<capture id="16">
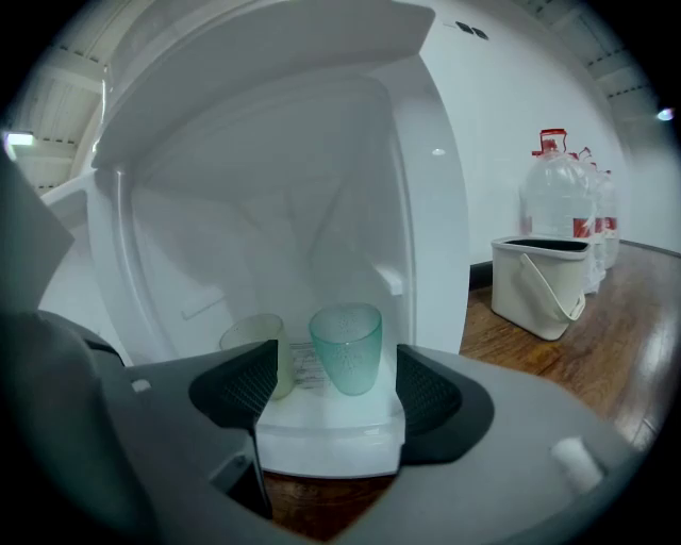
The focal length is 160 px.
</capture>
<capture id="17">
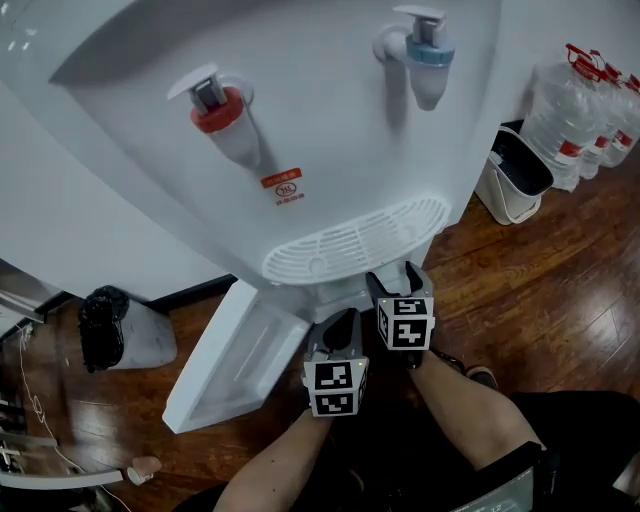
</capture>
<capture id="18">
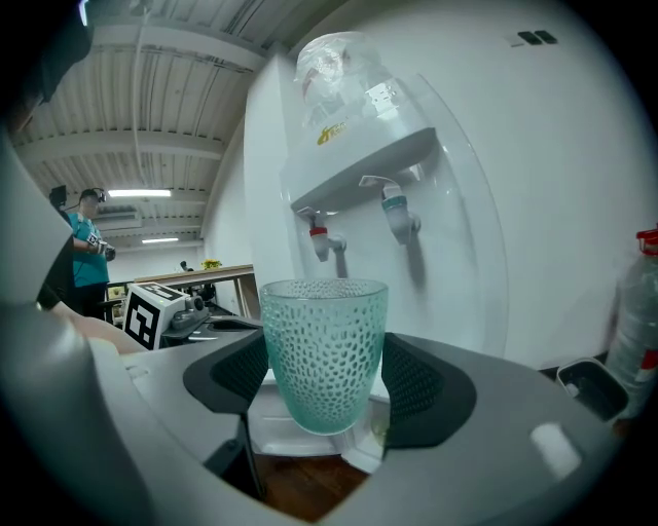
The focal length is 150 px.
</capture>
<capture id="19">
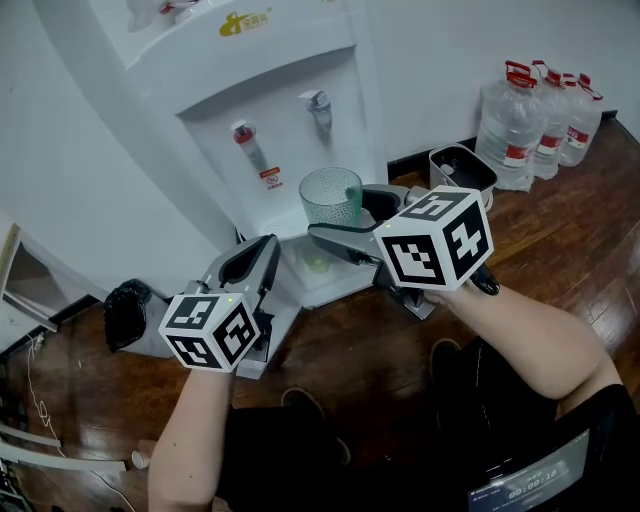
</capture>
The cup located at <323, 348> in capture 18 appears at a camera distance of 59 mm.
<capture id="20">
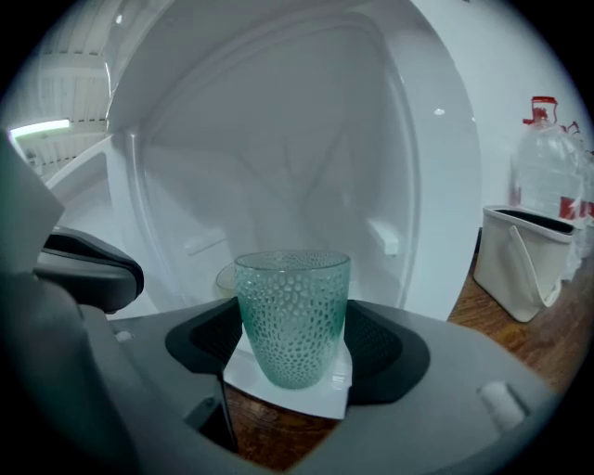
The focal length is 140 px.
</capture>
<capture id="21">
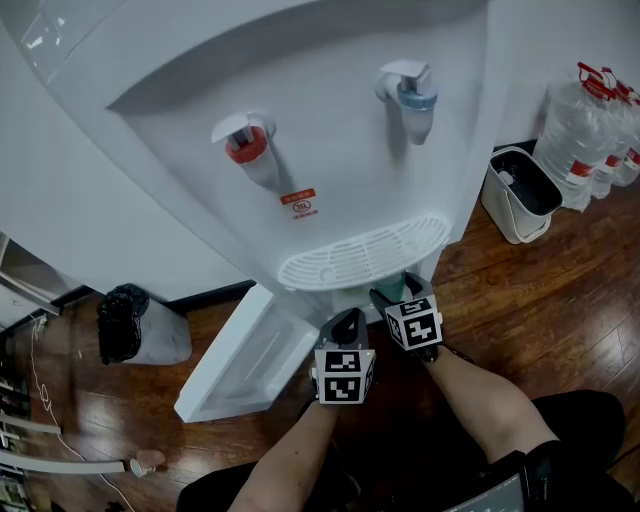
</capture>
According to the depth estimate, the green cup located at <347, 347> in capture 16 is 139 mm from the camera.
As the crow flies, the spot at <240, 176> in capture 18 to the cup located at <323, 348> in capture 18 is 2191 mm.
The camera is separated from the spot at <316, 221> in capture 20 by 233 mm.
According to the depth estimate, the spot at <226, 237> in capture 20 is 221 mm from the camera.
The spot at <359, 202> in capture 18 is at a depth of 222 mm.
